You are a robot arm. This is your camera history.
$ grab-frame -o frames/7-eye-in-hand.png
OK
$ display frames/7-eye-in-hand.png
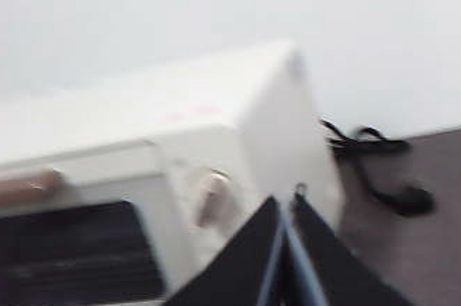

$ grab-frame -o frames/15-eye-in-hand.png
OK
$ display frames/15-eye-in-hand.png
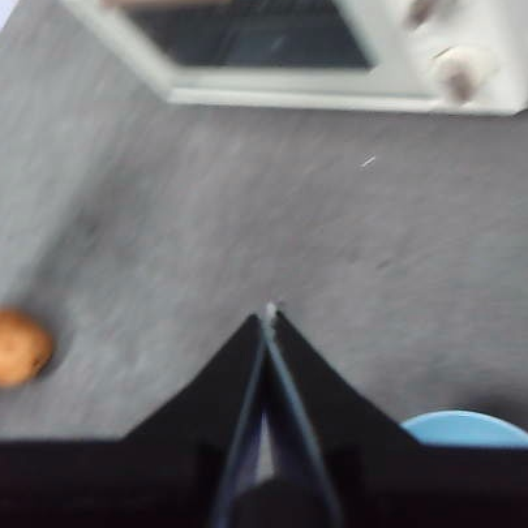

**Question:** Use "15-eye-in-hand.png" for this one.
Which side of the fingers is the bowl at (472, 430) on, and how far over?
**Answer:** For the bowl at (472, 430): 11.1 cm right.

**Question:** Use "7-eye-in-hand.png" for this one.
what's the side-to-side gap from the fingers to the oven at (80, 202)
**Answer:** 15.7 cm left.

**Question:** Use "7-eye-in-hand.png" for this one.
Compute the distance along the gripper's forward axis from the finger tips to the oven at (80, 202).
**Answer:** 30.0 cm from the fingertips.

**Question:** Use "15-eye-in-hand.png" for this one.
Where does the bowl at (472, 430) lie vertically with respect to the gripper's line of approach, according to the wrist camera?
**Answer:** I'd say 15.7 cm down.

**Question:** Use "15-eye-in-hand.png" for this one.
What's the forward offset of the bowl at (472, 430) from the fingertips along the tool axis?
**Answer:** 14.4 cm or so.

